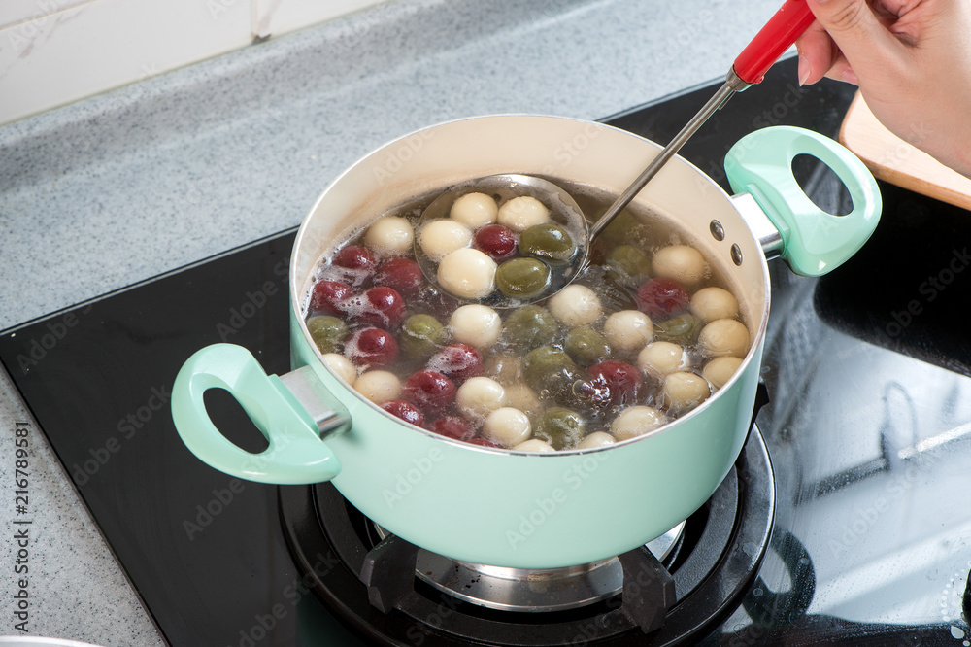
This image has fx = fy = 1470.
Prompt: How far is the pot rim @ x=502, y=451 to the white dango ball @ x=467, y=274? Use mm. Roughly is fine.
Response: 169

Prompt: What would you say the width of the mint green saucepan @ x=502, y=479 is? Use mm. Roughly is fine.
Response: 190

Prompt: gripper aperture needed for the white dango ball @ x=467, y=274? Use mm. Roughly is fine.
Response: 24

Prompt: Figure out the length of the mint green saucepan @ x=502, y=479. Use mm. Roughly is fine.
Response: 291

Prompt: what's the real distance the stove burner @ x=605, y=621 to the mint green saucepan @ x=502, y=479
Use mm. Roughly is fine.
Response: 130

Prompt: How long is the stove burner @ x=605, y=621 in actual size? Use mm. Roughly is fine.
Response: 206

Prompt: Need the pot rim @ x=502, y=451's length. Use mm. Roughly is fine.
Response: 194

